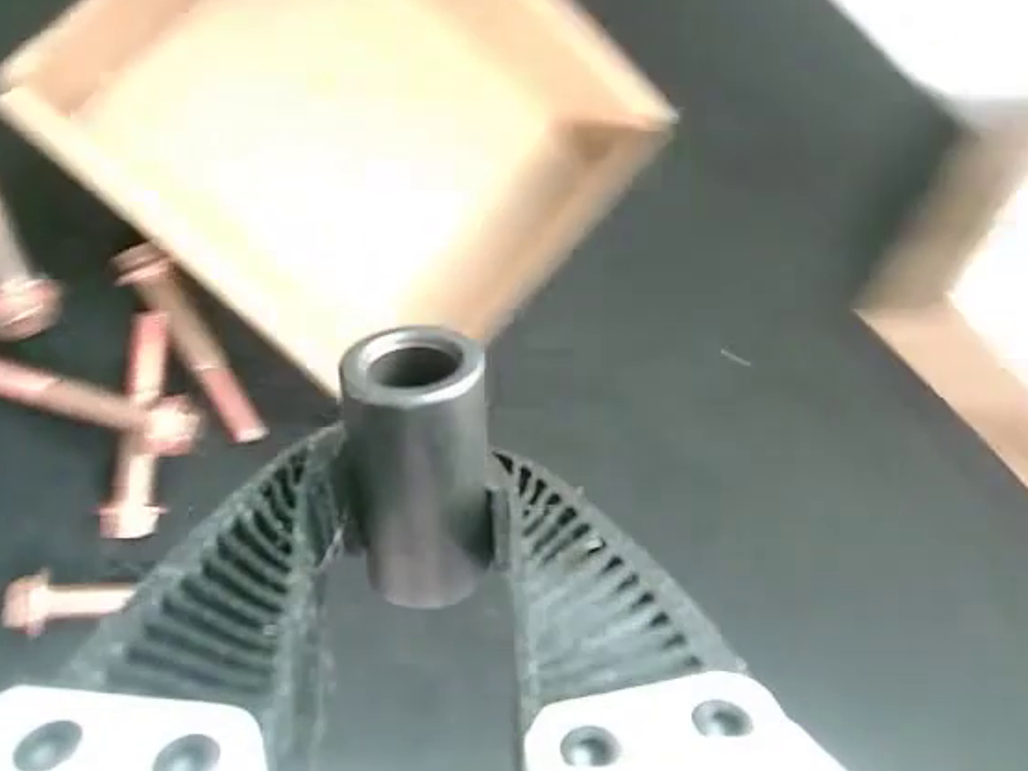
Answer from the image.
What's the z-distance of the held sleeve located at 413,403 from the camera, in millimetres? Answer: About 108 millimetres from the camera.
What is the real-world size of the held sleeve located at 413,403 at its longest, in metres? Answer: Estimated 0.042 metres.
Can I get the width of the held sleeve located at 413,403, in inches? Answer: Roughly 0.8 inches.
